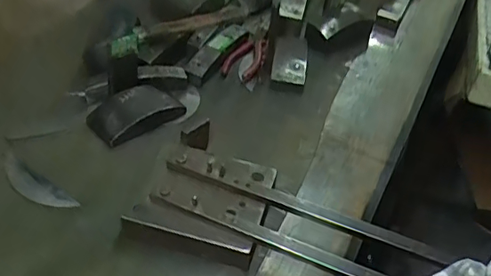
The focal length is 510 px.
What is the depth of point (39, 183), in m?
0.573
